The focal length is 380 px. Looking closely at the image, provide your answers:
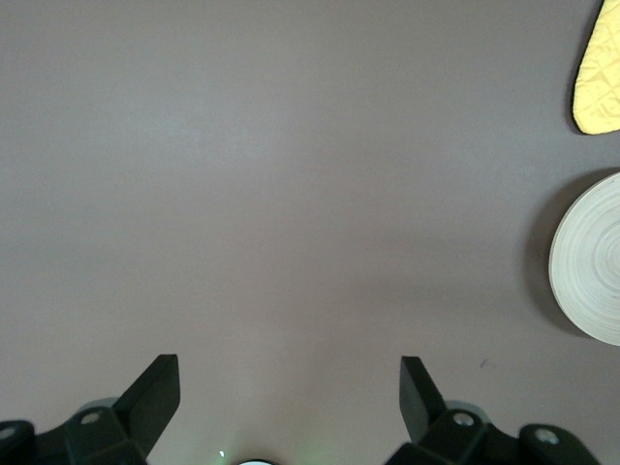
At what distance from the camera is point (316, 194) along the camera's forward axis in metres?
0.63

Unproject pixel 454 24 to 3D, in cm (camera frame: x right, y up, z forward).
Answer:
(22.4, 33.5, 58.9)

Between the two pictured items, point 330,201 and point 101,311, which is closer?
point 330,201

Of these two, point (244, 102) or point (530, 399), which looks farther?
point (530, 399)

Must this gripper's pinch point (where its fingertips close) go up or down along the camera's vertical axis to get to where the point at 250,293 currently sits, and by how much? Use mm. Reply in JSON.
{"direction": "down", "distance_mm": 37}

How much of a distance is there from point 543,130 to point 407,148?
224mm

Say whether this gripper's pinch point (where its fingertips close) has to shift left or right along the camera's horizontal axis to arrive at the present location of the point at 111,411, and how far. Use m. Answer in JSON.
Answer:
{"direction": "left", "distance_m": 0.050}

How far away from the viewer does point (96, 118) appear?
2.051ft

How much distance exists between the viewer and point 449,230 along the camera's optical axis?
2.092 feet

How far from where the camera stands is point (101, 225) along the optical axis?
653 mm

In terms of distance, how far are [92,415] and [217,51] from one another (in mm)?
616

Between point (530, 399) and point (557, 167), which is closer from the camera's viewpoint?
point (557, 167)

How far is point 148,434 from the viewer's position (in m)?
0.12

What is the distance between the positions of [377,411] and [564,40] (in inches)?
27.54

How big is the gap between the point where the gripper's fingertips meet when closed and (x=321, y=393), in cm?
57.3

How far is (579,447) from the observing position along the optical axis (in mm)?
94

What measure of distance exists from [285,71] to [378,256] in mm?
343

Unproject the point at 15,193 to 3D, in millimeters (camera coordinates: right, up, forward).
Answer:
(-519, 76, 648)

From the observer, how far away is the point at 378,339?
2.201 ft

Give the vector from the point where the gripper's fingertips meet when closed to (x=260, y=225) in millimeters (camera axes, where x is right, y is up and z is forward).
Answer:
(-80, 82, 480)

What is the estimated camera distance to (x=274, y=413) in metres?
0.70

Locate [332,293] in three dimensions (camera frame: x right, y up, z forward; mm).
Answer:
(35, -99, 659)

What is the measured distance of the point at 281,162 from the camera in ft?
2.06

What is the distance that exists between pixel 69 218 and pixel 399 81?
0.61 m

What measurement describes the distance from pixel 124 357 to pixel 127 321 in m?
0.07
